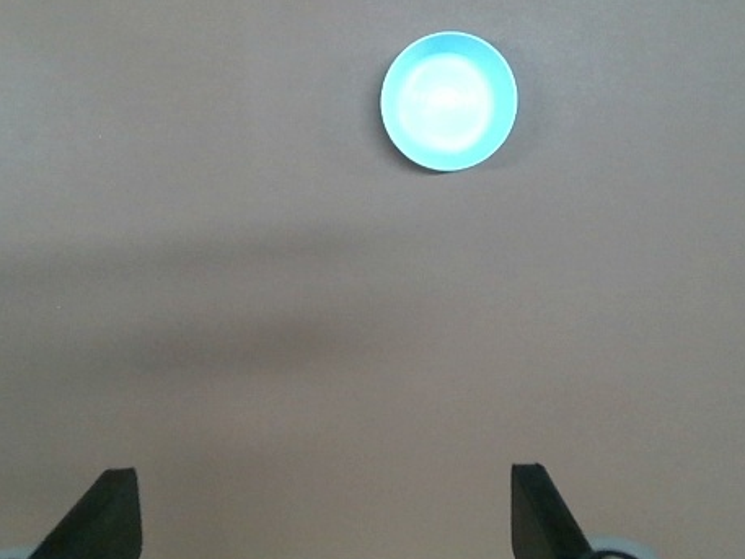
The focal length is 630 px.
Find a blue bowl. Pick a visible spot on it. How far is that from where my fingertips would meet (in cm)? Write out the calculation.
Where the fingertips would meet: pixel (326, 476), depth: about 16.4 cm
Blue bowl: pixel (449, 88), depth: about 58.8 cm
Ahead = object depth - fingertip depth = 58.8 - 16.4 = 42.4 cm
Right of the fingertips: about 8.7 cm
Down from the fingertips: about -20.7 cm
Distance = sqrt(ahead^2 + right^2 + down^2) = sqrt(42.4^2 + 8.7^2 + (-20.7)^2) = 48.0 cm
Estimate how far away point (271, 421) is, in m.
0.656
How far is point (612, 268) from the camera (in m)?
0.616
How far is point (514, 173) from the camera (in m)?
0.605
